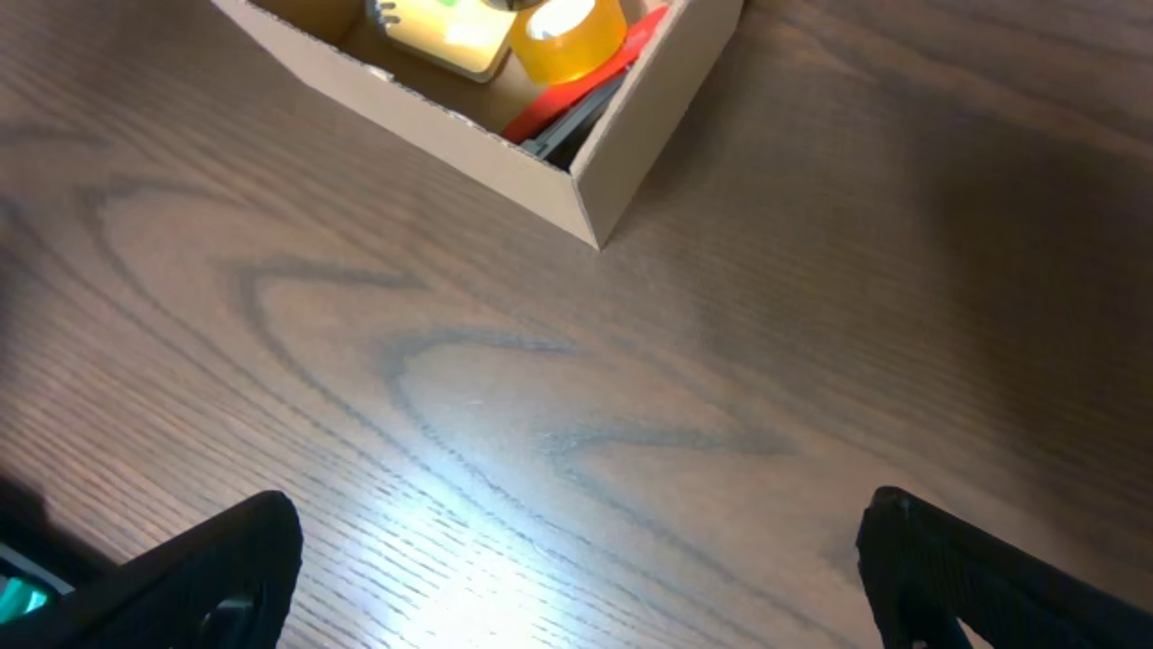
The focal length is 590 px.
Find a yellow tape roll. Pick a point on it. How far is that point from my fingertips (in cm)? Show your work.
Where the fingertips would meet: pixel (569, 536), depth ~ 9.5 cm
Yellow tape roll: pixel (570, 29), depth ~ 25.7 cm
Forward = object depth - fingertip depth = 25.7 - 9.5 = 16.2 cm
Right of the fingertips ~ 0.0 cm
Down from the fingertips ~ -16.4 cm
Distance = sqrt(forward**2 + right**2 + down**2) = sqrt(16.2**2 + 0.0**2 + (-16.4)**2) = 23.1 cm
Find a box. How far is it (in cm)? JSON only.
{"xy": [357, 80], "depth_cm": 22.3}
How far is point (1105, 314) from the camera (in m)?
0.257
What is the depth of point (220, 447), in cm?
30.5
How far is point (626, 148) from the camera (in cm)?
22.9
